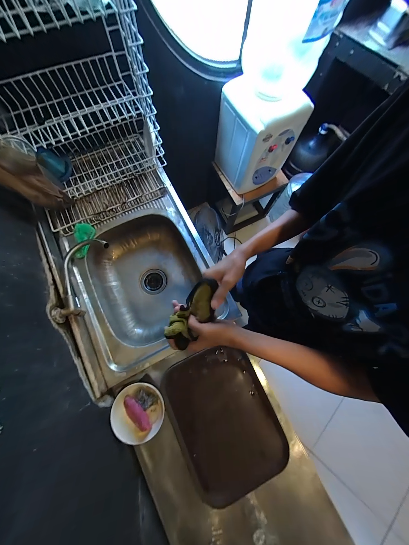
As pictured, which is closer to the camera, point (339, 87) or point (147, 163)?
point (147, 163)

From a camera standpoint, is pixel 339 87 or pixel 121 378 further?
pixel 339 87

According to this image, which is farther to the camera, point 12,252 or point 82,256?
point 82,256

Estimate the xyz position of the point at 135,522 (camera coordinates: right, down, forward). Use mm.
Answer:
(-178, 640, 464)

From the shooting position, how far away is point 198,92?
2.807 ft

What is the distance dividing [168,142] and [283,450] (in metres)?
1.590

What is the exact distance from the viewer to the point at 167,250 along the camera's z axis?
2.683 feet

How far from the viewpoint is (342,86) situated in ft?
3.267

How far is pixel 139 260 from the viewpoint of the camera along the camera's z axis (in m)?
0.795

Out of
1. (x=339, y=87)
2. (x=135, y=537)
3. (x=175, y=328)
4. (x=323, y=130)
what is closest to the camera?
(x=175, y=328)

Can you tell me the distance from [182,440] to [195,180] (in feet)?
5.145

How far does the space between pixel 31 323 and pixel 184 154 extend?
1294 millimetres

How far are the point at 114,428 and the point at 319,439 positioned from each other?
146.8 cm

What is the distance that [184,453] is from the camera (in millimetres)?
553

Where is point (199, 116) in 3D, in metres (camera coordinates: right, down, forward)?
(-0.027, -0.870, 1.008)

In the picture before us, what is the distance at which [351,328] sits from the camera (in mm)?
277

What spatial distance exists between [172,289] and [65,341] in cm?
40.0

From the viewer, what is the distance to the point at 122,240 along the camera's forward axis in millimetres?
806

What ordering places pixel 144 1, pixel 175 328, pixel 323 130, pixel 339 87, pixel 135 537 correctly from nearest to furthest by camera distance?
pixel 175 328 < pixel 135 537 < pixel 144 1 < pixel 339 87 < pixel 323 130

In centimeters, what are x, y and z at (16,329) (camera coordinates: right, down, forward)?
(-41.0, 12.4, 39.5)

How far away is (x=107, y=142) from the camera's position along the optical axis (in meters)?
0.757

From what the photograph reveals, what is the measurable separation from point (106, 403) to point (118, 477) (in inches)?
8.27

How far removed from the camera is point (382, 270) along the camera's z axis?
0.219 meters
